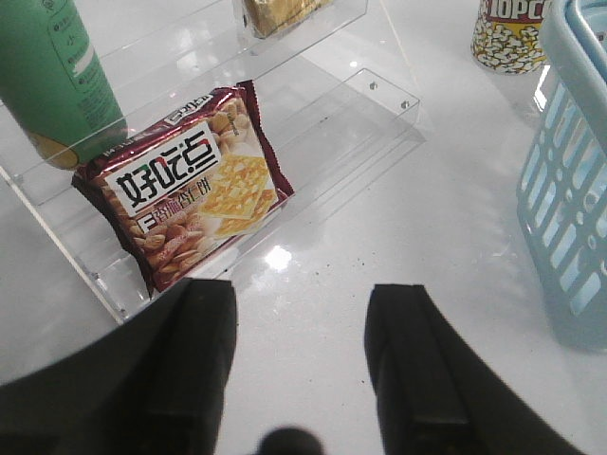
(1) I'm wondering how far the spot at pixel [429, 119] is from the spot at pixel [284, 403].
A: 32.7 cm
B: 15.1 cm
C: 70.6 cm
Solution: A
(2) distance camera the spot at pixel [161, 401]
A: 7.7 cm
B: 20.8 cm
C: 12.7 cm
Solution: A
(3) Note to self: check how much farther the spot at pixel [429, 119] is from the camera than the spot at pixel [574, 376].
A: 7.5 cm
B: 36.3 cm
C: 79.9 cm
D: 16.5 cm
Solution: D
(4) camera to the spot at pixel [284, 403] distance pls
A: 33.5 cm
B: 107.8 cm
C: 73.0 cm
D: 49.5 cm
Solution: A
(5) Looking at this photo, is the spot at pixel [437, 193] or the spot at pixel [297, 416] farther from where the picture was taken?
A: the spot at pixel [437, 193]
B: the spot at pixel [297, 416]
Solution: A
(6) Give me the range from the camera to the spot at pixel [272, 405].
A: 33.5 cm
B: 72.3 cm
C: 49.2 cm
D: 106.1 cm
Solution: A
